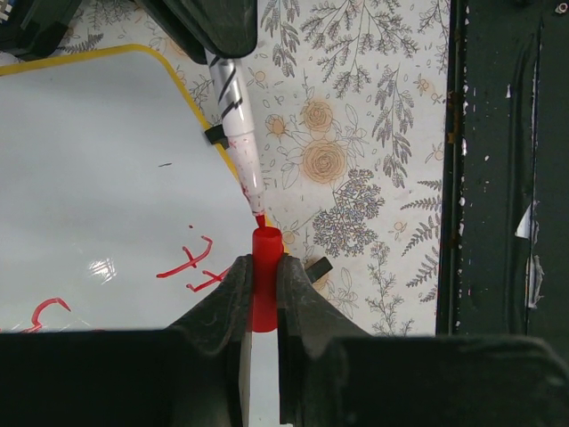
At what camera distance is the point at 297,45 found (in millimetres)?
350

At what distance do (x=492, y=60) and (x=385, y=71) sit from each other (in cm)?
9.3

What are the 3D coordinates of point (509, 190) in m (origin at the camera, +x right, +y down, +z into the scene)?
(0.202, -0.021, 0.345)

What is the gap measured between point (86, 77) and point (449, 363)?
31.8 centimetres

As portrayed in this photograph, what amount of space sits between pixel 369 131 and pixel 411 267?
0.431ft

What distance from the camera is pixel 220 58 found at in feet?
0.366

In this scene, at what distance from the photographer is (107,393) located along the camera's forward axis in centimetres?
3.0

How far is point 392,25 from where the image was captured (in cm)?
34.3

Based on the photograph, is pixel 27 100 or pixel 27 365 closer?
pixel 27 365

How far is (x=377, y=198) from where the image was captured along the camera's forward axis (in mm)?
354

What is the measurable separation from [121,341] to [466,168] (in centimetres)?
36.4

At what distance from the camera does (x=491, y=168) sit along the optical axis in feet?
1.133

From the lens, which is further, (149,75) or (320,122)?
(320,122)

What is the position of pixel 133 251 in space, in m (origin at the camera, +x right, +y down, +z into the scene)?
(-0.104, 0.026, 0.260)

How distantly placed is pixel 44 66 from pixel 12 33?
0.087m

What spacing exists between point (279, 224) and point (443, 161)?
16.0cm

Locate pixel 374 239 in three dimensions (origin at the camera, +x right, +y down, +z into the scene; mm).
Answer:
(83, 24, 357)

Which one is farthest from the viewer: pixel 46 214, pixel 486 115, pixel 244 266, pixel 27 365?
pixel 486 115

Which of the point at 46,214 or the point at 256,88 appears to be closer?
the point at 46,214

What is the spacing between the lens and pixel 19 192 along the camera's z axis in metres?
0.231

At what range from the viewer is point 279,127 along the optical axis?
1.168 feet

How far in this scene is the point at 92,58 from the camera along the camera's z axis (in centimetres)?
28.9

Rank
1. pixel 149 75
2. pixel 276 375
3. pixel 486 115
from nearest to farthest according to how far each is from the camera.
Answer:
pixel 276 375 < pixel 149 75 < pixel 486 115
